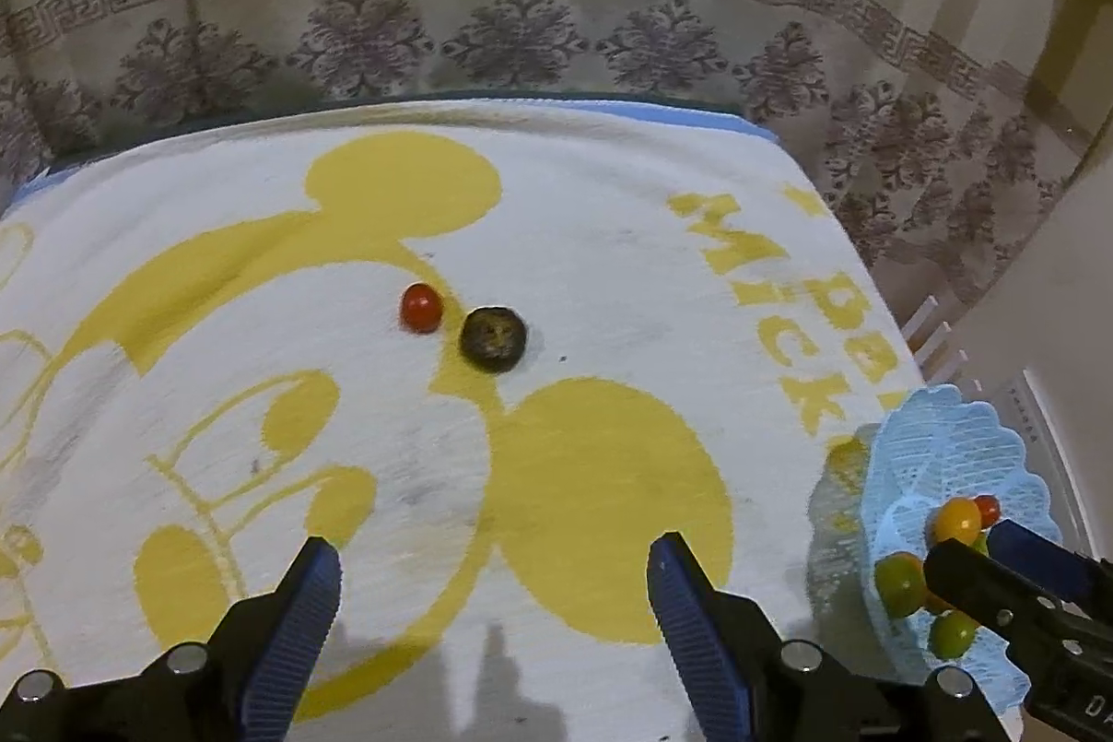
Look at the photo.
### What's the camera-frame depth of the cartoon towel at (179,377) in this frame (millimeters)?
312

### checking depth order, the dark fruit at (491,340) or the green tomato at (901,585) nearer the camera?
green tomato

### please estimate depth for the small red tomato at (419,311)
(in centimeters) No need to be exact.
33

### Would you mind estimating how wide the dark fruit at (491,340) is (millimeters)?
38

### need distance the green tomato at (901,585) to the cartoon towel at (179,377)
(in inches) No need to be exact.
17

